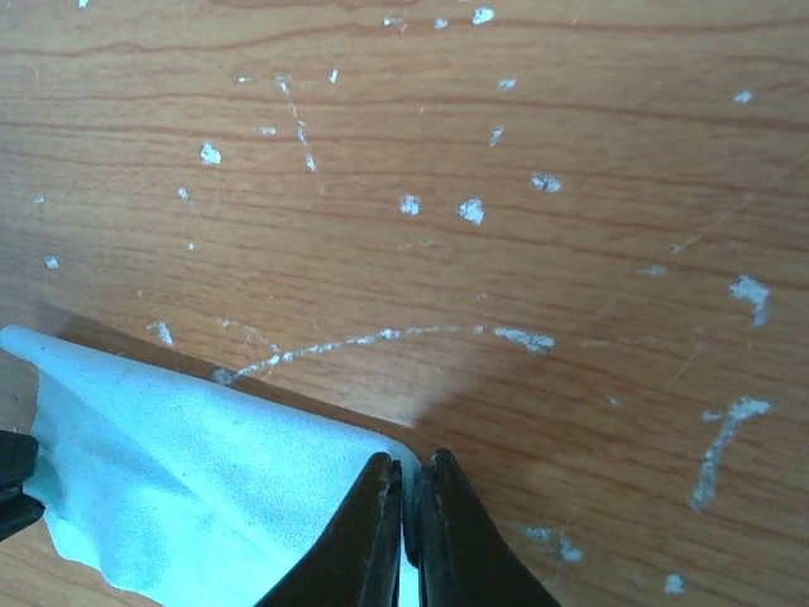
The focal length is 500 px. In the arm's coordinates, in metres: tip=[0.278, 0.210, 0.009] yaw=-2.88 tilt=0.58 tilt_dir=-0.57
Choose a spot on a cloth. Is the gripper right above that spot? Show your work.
Cloth: at (190, 487)
Where the gripper would land: (411, 469)
Gap right in the image ≈ -0.060 m
Gap up in the image ≈ -0.014 m
Image right, in the arm's axes = (cos(yaw), sin(yaw)) = (cos(-2.88), sin(-2.88)) = (-0.966, -0.259)
Image up, in the arm's axes = (-sin(yaw), cos(yaw)) = (0.259, -0.966)
Move = gap right · image right + gap up · image up = -0.060 · (-0.966, -0.259) + (-0.014) · (0.259, -0.966) = (0.054, 0.029) m
Target = tip + move = (0.278, 0.210) + (0.054, 0.029) = (0.332, 0.239) m
Length of the move = √(0.054² + 0.029²) = 0.061 m
Lined up (within 0.02 m)? 0.061 ≥ 0.02, so no
